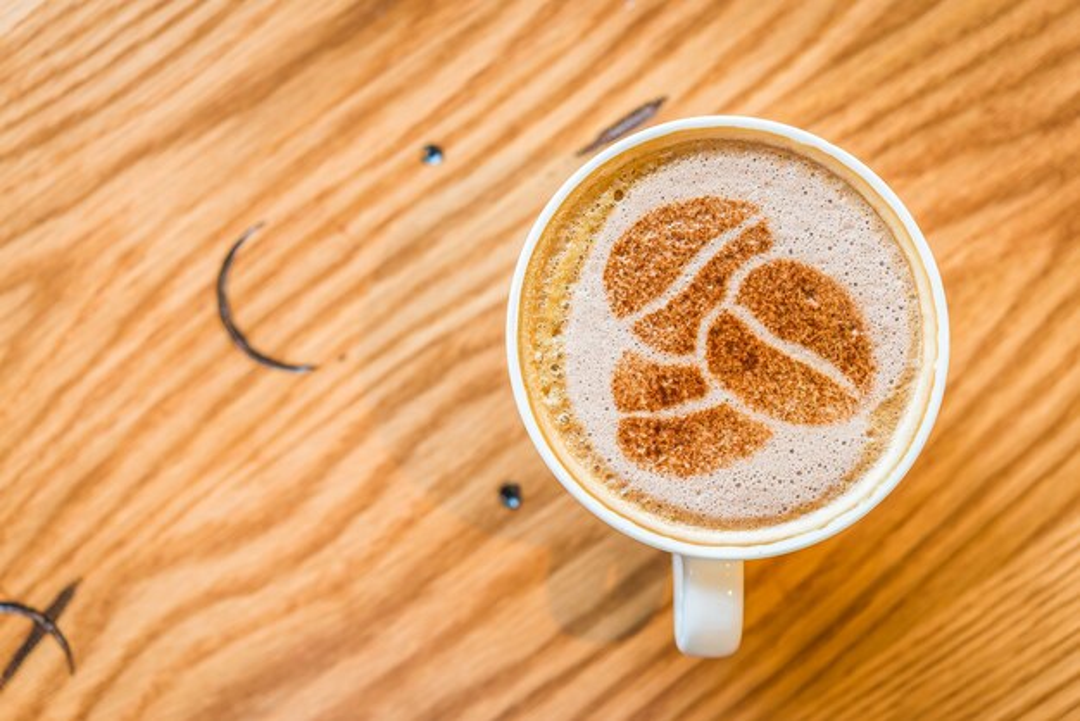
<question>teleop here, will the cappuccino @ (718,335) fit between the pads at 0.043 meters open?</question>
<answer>No</answer>
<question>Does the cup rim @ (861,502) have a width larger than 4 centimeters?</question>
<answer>Yes</answer>
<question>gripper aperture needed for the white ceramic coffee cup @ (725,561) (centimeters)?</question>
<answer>Just about 9.2 centimeters.</answer>
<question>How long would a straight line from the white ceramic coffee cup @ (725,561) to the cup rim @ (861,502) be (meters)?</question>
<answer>Just about 0.032 meters.</answer>
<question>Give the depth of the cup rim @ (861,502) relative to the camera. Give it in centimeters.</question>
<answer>That's 32.7 centimeters.</answer>
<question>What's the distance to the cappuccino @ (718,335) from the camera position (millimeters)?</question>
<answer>329 millimeters, roughly.</answer>
